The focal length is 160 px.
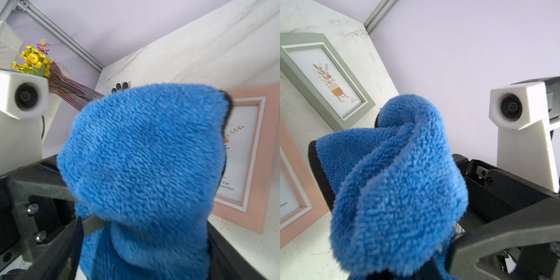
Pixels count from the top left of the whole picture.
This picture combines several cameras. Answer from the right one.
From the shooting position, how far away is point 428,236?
0.061 m

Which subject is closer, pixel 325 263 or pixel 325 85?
pixel 325 263

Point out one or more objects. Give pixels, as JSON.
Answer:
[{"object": "cloth", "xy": [398, 182]}]

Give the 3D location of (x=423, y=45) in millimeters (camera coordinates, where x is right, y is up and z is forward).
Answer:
(9, 326, 578)

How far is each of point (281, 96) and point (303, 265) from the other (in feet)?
0.772

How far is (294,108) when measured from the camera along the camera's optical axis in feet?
0.813

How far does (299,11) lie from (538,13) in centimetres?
63.3

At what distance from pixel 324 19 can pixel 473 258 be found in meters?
0.549

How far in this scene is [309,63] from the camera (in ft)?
0.997

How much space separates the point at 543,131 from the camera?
0.138m

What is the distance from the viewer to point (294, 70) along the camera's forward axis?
0.260 m

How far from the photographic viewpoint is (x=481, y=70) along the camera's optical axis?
555 millimetres

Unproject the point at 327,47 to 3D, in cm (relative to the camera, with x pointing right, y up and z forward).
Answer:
(-22.1, 20.6, 35.0)

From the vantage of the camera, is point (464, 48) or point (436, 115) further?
point (464, 48)

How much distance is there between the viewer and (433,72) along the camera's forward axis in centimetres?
59.5

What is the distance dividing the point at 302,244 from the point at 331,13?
53.4cm

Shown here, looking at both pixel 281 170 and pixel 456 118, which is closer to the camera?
pixel 281 170

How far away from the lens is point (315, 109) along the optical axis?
0.276m
